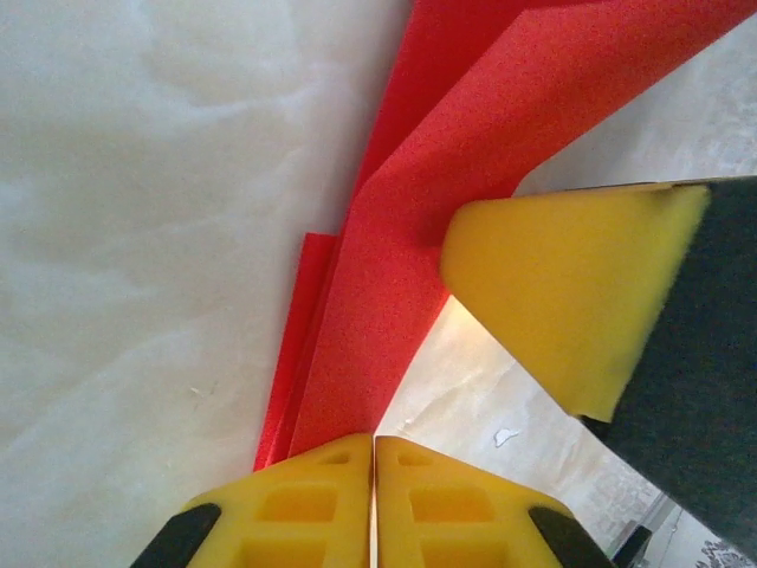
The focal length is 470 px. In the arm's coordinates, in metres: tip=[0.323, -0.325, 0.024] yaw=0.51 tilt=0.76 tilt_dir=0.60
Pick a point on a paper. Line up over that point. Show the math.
Paper: pixel (402, 272)
Where the gripper would land: (349, 438)
Gap right in the picture ~ 0.011 m
Gap up in the picture ~ 0.035 m
Picture right, in the arm's axes = (cos(yaw), sin(yaw)) = (cos(0.51), sin(0.51)) = (0.873, 0.488)
Picture up, in the arm's axes = (-sin(yaw), cos(yaw)) = (-0.488, 0.873)
Move = gap right * picture right + gap up * picture up = 0.011 * (0.873, 0.488) + 0.035 * (-0.488, 0.873) = (-0.007, 0.036) m
Goal = tip + move = (0.323, -0.325) + (-0.007, 0.036) = (0.316, -0.289) m
Length of the move = sqrt((-0.007)**2 + 0.036**2) = 0.037 m
Lined up before the move (within 0.02 m)? 0.037 >= 0.02, so no
